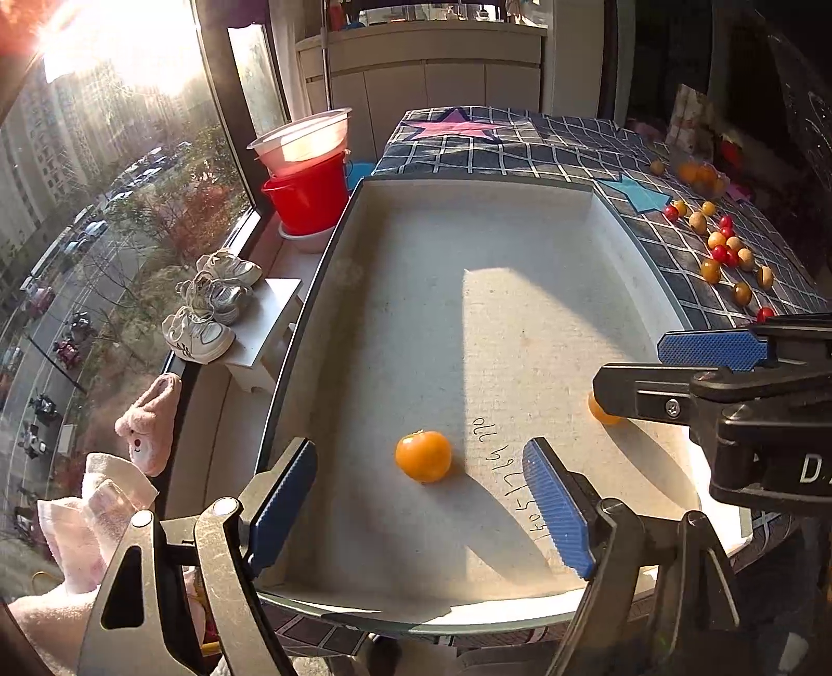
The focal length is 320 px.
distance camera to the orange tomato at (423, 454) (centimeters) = 11.8
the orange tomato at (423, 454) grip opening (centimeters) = 2.2
